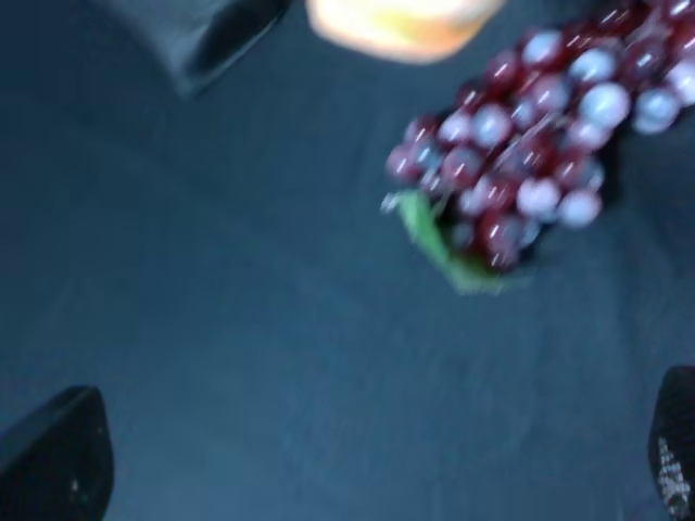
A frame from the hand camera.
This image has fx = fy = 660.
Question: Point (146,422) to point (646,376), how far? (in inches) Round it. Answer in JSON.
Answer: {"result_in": 11}

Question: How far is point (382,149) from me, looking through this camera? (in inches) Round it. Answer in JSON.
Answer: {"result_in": 14}

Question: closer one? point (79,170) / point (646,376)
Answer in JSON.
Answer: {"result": "point (646,376)"}

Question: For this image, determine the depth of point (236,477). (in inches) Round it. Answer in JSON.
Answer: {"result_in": 15}

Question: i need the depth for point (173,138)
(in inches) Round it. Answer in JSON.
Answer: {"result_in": 16}

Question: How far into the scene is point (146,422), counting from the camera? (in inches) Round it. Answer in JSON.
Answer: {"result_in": 16}

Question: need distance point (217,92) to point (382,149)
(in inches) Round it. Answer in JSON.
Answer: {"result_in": 4}

